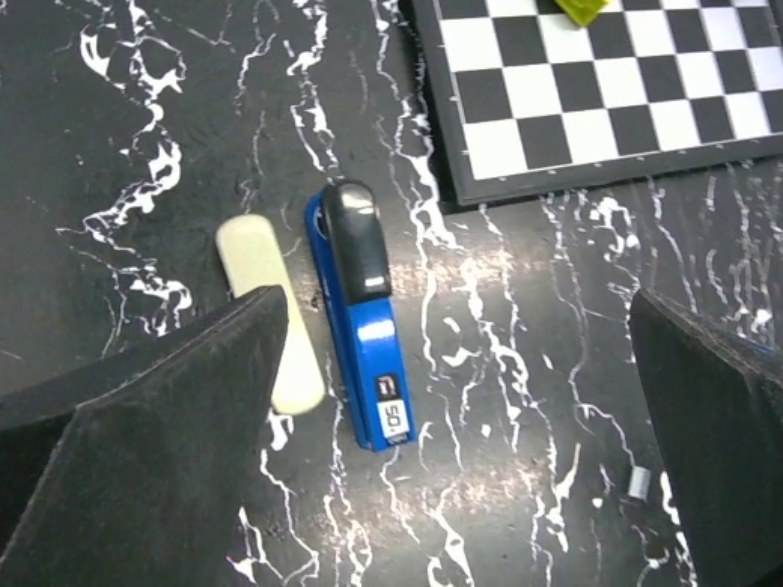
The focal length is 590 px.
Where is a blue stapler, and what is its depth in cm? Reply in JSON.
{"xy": [344, 226], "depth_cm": 30.1}
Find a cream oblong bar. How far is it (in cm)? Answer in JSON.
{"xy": [246, 241], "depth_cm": 29.1}
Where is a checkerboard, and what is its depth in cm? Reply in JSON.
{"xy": [675, 82], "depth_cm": 43.3}
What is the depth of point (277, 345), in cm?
14.3
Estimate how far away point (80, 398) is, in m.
0.077
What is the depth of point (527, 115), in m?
0.388
